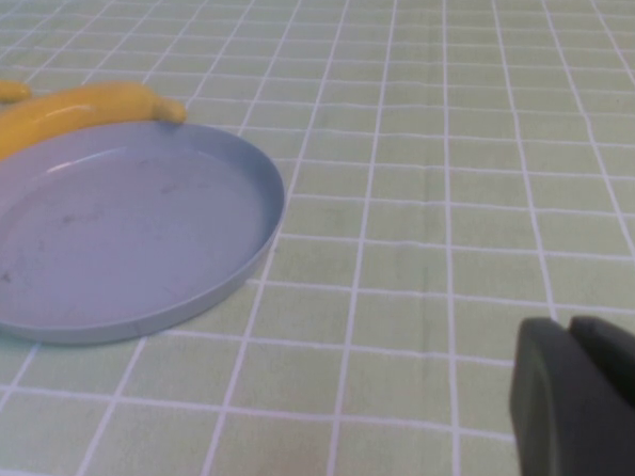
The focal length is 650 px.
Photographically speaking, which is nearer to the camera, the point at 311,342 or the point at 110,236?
the point at 311,342

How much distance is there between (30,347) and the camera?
1.055 ft

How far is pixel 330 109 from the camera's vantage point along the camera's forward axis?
0.516m

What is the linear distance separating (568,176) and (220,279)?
0.797 ft

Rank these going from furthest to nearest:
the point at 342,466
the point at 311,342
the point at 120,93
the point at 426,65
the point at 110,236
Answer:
the point at 426,65, the point at 120,93, the point at 110,236, the point at 311,342, the point at 342,466

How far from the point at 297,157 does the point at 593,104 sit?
244 mm

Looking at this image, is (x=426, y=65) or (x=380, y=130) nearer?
(x=380, y=130)

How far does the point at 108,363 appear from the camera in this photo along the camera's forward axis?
0.312m

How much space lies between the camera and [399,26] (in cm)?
65.3

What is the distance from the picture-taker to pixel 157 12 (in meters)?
0.688

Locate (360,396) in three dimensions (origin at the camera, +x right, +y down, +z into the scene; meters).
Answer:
(0.019, 0.072, 0.292)

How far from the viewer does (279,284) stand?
1.157 feet

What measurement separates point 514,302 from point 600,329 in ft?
0.777

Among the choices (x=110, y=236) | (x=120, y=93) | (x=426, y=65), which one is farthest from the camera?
(x=426, y=65)

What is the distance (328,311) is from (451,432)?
91mm

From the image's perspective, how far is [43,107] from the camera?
1.412ft

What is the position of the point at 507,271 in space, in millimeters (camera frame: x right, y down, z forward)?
(105, 19, 358)

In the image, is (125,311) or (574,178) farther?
(574,178)

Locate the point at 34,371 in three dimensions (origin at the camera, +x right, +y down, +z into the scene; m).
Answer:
(-0.134, 0.063, 0.309)

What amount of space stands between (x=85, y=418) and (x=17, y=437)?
0.093 ft

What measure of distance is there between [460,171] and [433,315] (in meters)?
0.144

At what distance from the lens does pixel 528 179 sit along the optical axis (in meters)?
0.430

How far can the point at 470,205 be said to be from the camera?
408mm
